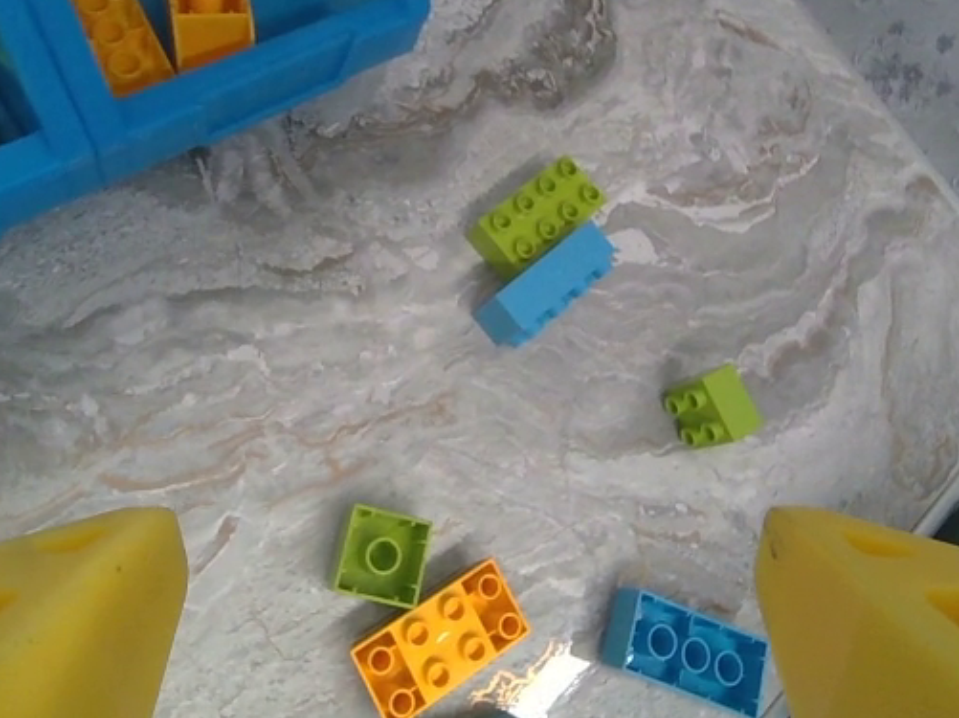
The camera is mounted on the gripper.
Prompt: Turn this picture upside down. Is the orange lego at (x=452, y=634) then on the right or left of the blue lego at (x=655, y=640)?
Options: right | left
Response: right

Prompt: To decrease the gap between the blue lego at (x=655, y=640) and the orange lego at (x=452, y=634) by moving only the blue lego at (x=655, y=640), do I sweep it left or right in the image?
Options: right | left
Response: left

